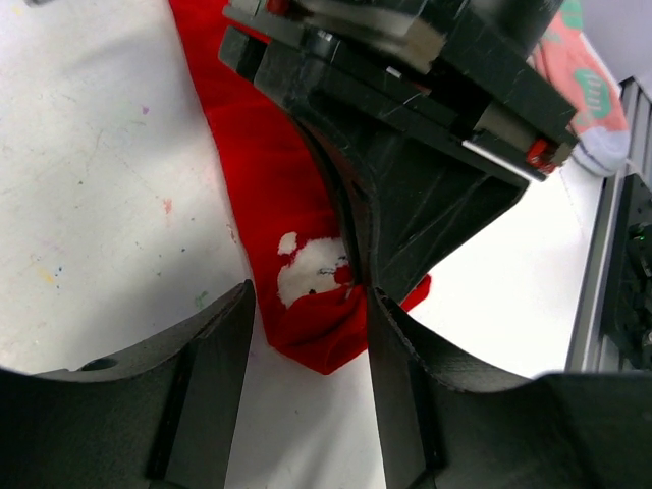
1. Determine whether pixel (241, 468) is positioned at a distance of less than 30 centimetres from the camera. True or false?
True.
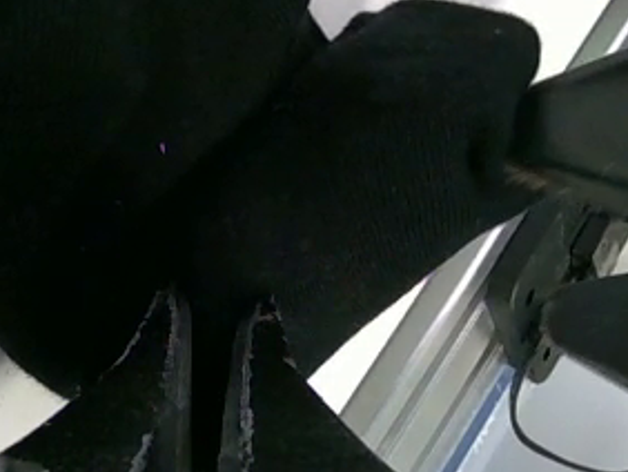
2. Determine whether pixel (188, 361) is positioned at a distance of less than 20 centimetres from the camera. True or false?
True.
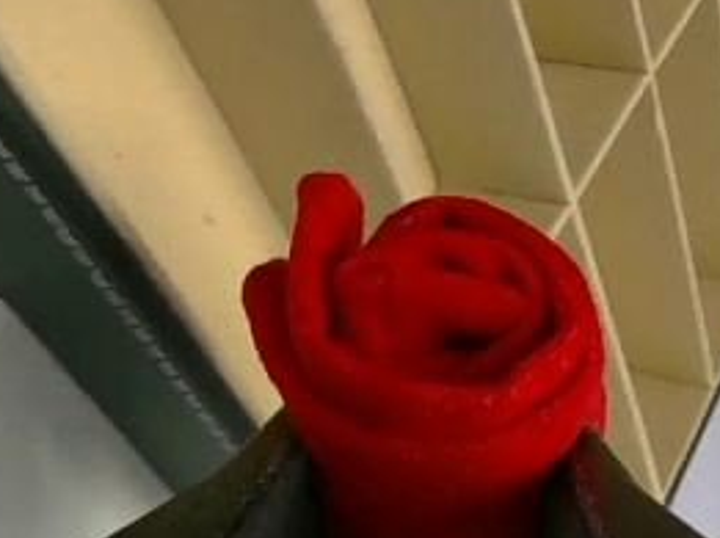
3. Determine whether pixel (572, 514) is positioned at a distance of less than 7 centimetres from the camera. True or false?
False.
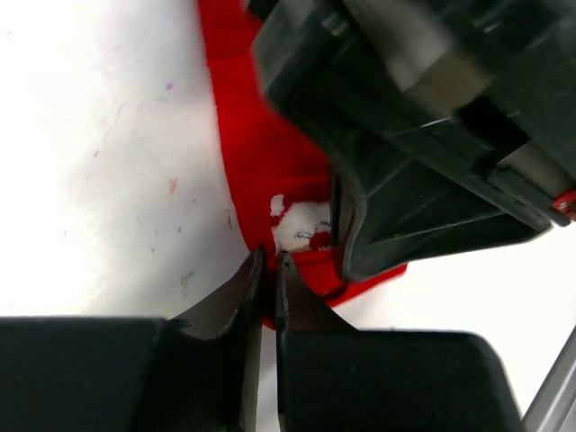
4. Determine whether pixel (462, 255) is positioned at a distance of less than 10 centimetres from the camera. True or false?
False.
